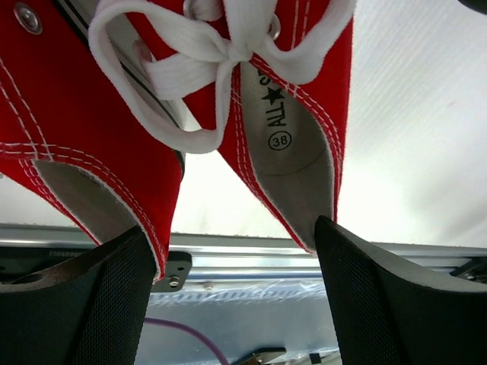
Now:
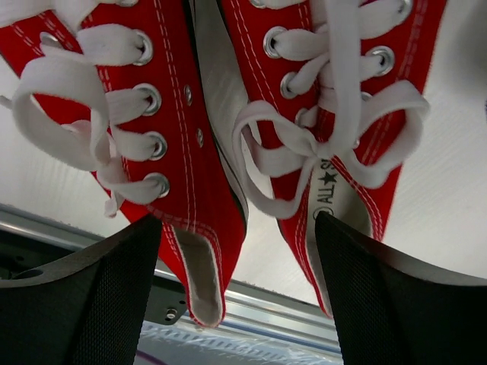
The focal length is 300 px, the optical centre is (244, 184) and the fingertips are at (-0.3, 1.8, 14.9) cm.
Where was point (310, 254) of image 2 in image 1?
[265, 188]
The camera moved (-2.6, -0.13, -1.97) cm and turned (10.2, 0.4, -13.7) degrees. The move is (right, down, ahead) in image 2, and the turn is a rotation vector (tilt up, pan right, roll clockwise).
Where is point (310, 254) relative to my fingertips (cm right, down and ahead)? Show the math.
Match in image 1: (265, 188)
Lens distortion: small
Corrected for the turn = (265, 188) rotated by (-10.2, -0.4, 13.7) degrees = (255, 246)
Shift in x = 255 - 310 = -55 px
Pixels from centre = 255 - 244 = 11 px
Depth = (focal length * move right - pixels from centre * move ahead) / shift = (300 * (-2.6) - 11 * (-1.97)) / (-55) = (-780 - (-21.67)) / (-55) = -758.33 / (-55) = 13.8 cm
Right of the camera = (x - centre x) * depth / focal length = (310 - 244) * 13.8 / 300 = 3.0 cm
Down from the camera = (y - centre y) * depth / focal length = (254 - 184) * 13.8 / 300 = 3.2 cm
From the fingertips = (right, down, depth) - fingertips = (3.0, 3.2, 13.8) - (-0.3, 1.8, 14.9) = (3.3, 1.4, -1.1) cm
Between the fingers? maybe
